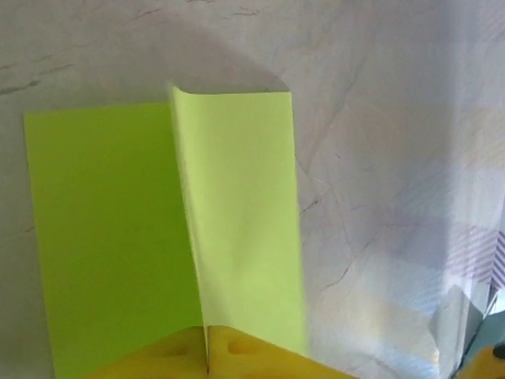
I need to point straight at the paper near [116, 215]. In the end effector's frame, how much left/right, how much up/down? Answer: Left 21 millimeters, up 22 millimeters.
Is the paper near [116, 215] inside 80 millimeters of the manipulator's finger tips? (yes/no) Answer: Yes.
